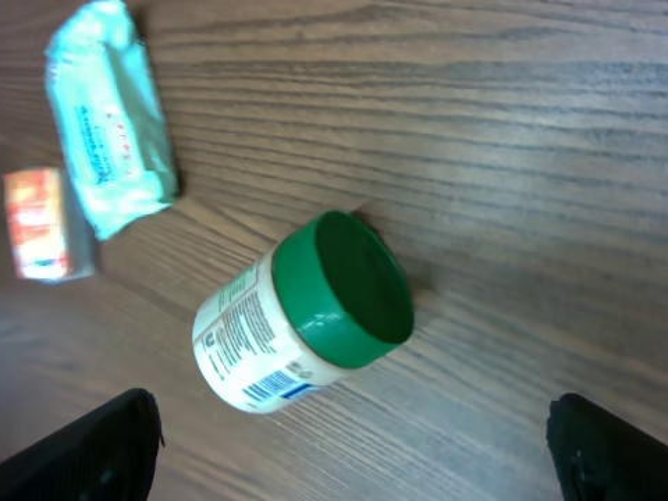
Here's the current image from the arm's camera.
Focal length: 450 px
<question>What's nearer the camera in this picture, the teal wipes packet at 100,85 or the lid at 338,276?</question>
<answer>The lid.</answer>
<question>If I drew a straight line from the teal wipes packet at 100,85 to the jar at 311,315, how long would it be, in cm?</question>
<answer>19.6 centimeters.</answer>
<question>What width must the gripper clear to close on the jar at 311,315, in cm?</question>
<answer>5.9 centimeters.</answer>
<question>How long is it, the jar at 311,315, in cm?</question>
<answer>9.8 centimeters.</answer>
